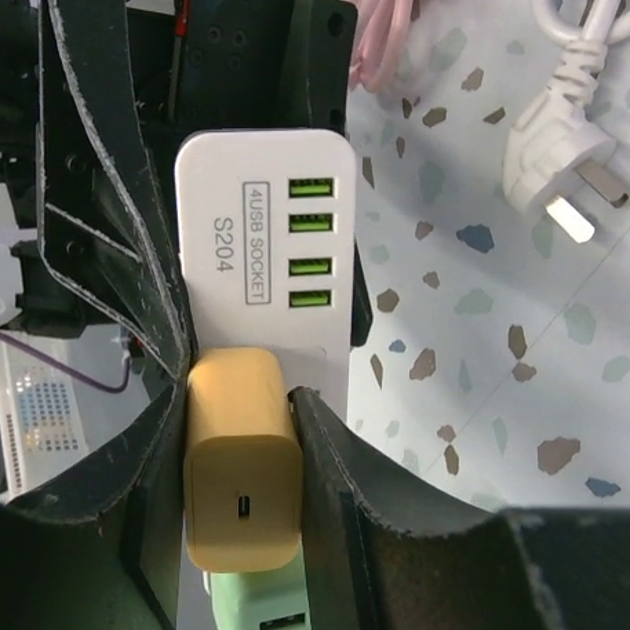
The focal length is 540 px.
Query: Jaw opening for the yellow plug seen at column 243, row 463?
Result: Maybe 1 in.
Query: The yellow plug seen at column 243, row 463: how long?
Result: 2 in or so.
